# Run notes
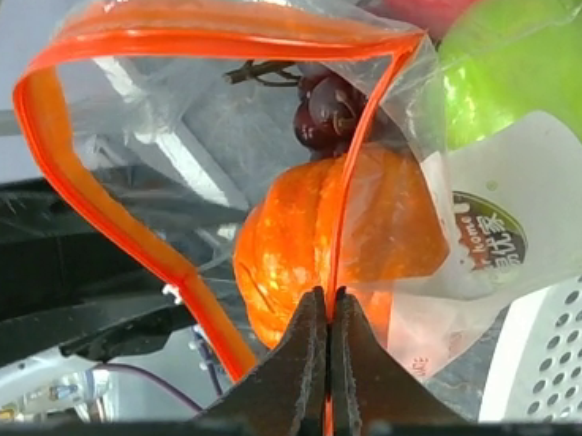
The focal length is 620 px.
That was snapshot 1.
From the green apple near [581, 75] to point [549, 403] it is 179 millimetres.
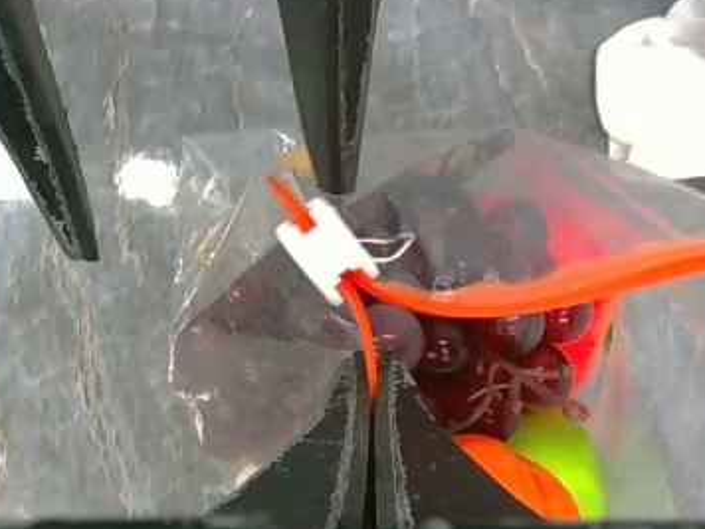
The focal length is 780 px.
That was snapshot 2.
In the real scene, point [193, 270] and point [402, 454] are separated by 268 millimetres, point to point.
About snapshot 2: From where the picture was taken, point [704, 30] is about 394 millimetres away.
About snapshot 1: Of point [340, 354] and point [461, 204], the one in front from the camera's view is point [340, 354].
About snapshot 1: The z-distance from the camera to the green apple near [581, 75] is 153 millimetres.
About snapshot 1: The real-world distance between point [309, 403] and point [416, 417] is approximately 15 millimetres.
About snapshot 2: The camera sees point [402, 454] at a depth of 96 millimetres.
